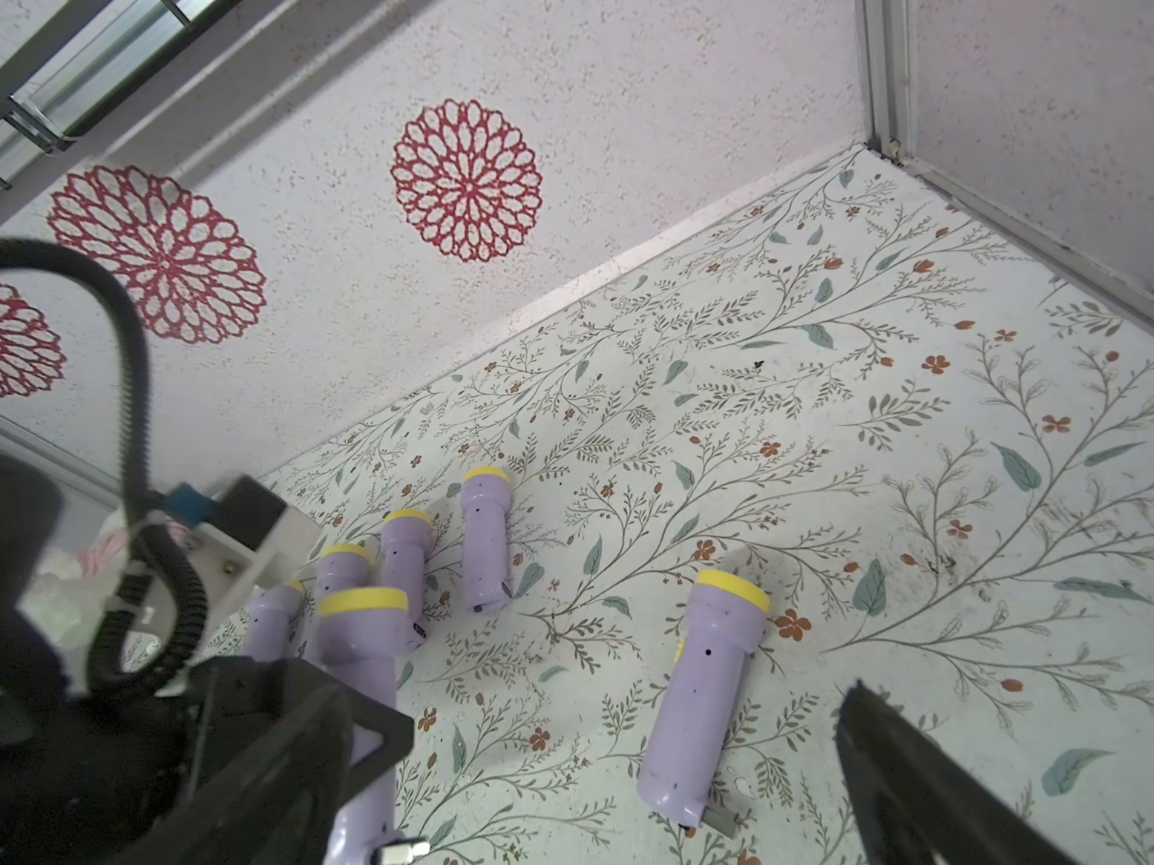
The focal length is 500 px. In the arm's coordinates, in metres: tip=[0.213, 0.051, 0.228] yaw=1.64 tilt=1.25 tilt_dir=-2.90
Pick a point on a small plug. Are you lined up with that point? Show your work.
Small plug: at (397, 855)
Where the gripper would land if it went straight down: (814, 848)
Offset right in the picture ≈ -0.181 m
Offset up in the picture ≈ -0.005 m
Picture right, in the arm's axes = (cos(yaw), sin(yaw)) = (cos(1.64), sin(1.64)) = (-0.069, 0.998)
Picture up, in the arm's axes = (-sin(yaw), cos(yaw)) = (-0.998, -0.069)
Move = offset right · picture right + offset up · picture up = -0.181 · (-0.069, 0.998) + (-0.005) · (-0.998, -0.069) = (0.017, -0.180) m
New position = tip + move = (0.213, 0.051) + (0.017, -0.180) = (0.230, -0.129) m
Distance to move = √(0.017² + (-0.180)²) = 0.181 m
Lined up (within 0.02 m)? 0.181 ≥ 0.02, so no
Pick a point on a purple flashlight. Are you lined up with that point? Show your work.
Purple flashlight: at (361, 656)
Where the gripper would land if it went straight down: (814, 848)
Offset right in the picture ≈ -0.182 m
Offset up in the picture ≈ 0.068 m
Picture right, in the arm's axes = (cos(yaw), sin(yaw)) = (cos(1.64), sin(1.64)) = (-0.069, 0.998)
Picture up, in the arm's axes = (-sin(yaw), cos(yaw)) = (-0.998, -0.069)
Move = offset right · picture right + offset up · picture up = -0.182 · (-0.069, 0.998) + 0.068 · (-0.998, -0.069) = (-0.055, -0.186) m
New position = tip + move = (0.213, 0.051) + (-0.055, -0.186) = (0.158, -0.135) m
Distance to move = √((-0.055)² + (-0.186)²) = 0.194 m
Lined up (within 0.02 m)? 0.194 ≥ 0.02, so no
